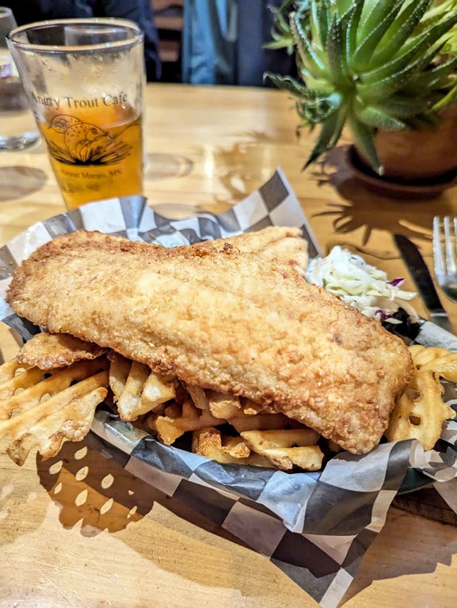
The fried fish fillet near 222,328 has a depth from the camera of 31.4cm.
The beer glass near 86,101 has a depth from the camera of 45.3cm.
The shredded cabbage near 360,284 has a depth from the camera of 40.9cm.
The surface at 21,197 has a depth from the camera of 55.9cm.
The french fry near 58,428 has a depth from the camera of 31.6cm.
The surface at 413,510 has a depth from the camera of 33.1cm.
